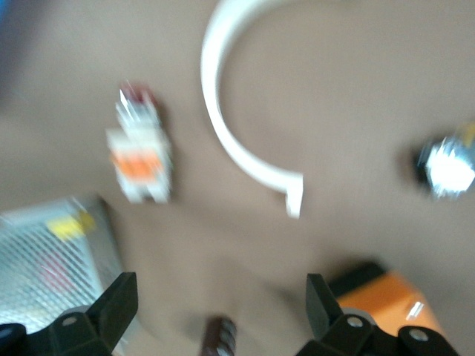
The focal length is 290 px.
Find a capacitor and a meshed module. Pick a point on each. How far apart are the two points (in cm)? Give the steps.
Capacitor: at (220, 337), depth ≈ 22.4 cm
Meshed module: at (52, 259), depth ≈ 21.6 cm
Difference across the image ≈ 14.2 cm
Depth difference = 22.4 - 21.6 = 0.8 cm
Distance = sqrt(difference across the image^2 + depth difference^2) = sqrt(14.2^2 + 0.8^2) = 14.2 cm
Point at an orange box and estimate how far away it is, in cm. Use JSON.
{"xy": [386, 304], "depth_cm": 18.6}
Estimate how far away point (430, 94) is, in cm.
21.7
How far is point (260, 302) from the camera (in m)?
0.25
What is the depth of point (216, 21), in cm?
21.7
